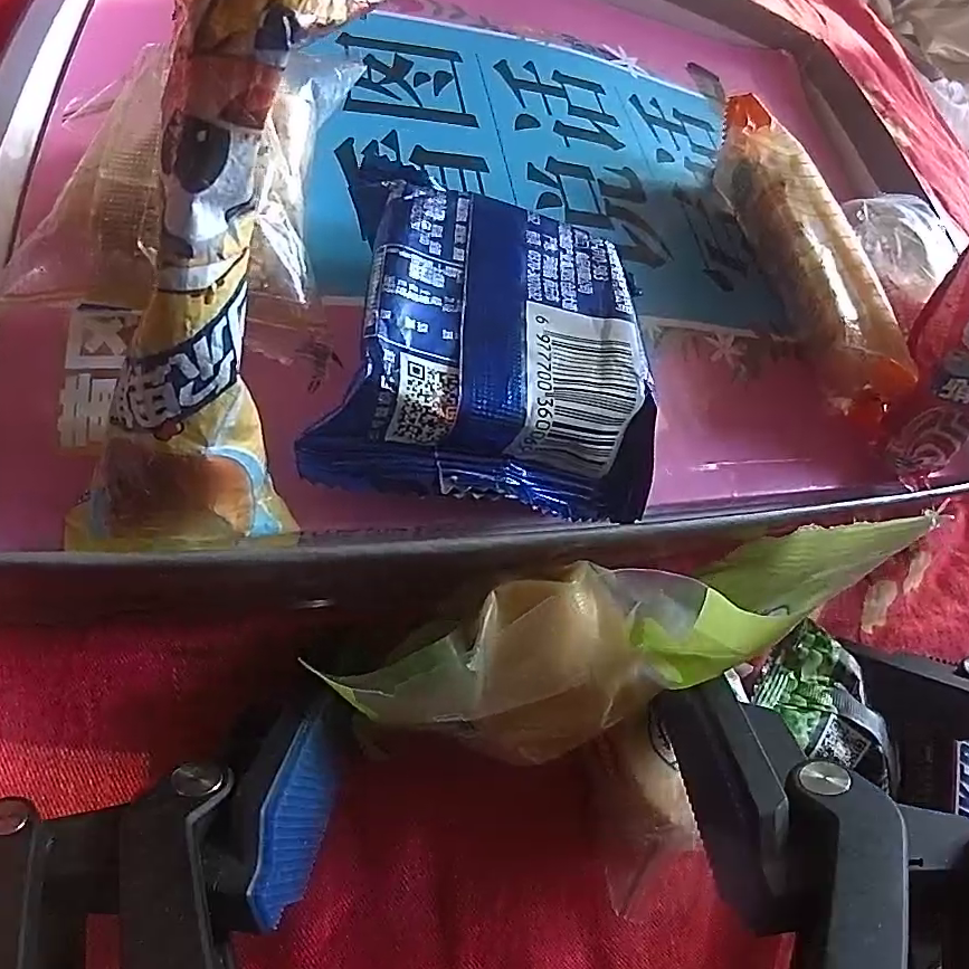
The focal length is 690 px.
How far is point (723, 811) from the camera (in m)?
0.077
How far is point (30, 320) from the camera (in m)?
0.100
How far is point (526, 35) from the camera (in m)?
0.201
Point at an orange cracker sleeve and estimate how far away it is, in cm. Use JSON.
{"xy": [816, 259], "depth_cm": 16.6}
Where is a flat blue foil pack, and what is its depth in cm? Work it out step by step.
Pixel: (499, 373)
Edges: (361, 331), (652, 384)
Size in the image = √((652 − 361)² + (384 − 331)²) = 296 px
Physical size ≈ 5.1 cm
Depth = focal length × physical size / size in the image = 690 × 5.1 / 296 = 11.9 cm
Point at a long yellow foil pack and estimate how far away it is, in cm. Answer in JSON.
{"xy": [211, 205], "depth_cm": 6.1}
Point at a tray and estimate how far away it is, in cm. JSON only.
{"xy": [425, 567], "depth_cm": 9.5}
